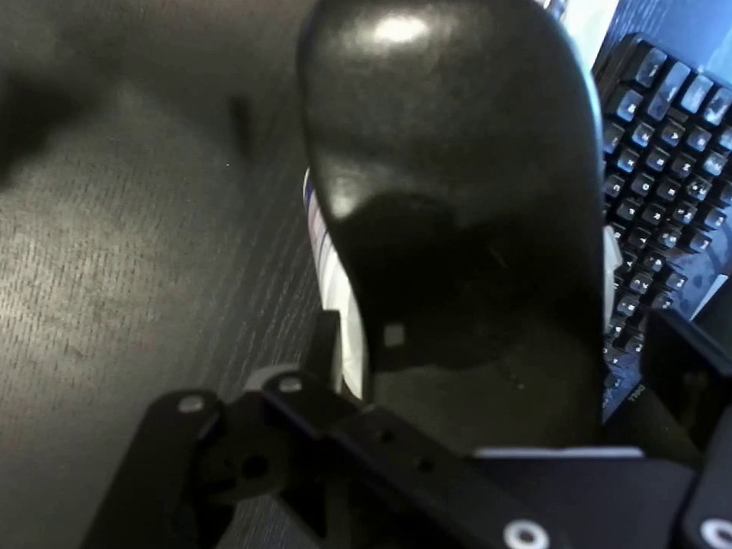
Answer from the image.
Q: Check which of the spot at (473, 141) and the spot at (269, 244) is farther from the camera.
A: the spot at (269, 244)
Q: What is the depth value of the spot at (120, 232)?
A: 14.9 in
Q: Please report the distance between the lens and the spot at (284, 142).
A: 14.6 in
